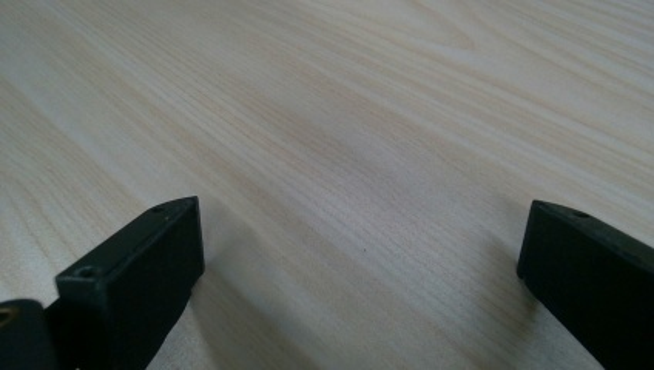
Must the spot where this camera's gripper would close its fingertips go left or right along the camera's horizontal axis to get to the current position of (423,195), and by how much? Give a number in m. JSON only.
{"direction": "right", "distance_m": 0.023}

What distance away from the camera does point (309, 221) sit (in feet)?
0.347

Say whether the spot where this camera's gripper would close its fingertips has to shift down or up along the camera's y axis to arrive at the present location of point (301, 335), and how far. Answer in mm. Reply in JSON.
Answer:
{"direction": "down", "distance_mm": 35}

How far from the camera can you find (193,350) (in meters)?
0.089

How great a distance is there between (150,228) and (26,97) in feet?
0.366

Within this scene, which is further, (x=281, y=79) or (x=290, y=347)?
(x=281, y=79)

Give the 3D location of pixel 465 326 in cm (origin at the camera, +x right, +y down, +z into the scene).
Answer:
(3.8, 3.9, 9.2)

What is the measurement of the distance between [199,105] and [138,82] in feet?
0.096

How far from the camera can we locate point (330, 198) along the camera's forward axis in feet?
0.359

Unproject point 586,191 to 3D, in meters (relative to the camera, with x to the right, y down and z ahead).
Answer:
(0.086, 0.002, 0.110)

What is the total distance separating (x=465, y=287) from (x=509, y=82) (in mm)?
85

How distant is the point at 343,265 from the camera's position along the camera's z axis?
9.9 centimetres

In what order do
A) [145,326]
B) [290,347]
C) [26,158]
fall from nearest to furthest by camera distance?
1. [145,326]
2. [290,347]
3. [26,158]

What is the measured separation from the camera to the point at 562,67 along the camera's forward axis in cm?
13.6

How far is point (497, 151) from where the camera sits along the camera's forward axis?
11.7 cm

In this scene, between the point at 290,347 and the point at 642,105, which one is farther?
the point at 642,105

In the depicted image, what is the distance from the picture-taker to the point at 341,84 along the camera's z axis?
132 millimetres

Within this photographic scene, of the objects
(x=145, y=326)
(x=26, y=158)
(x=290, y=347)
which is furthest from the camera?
(x=26, y=158)

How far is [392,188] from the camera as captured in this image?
111 millimetres

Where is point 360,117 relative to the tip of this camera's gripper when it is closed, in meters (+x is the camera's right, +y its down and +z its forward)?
(0.004, -0.031, 0.012)

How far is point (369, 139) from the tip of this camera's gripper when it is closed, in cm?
2.5

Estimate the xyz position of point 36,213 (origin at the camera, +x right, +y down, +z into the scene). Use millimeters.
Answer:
(-93, 9, 107)

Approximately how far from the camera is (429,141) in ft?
0.392

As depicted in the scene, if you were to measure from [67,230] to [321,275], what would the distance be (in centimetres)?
8.1

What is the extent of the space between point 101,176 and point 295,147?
6.7cm

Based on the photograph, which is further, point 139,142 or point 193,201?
point 139,142
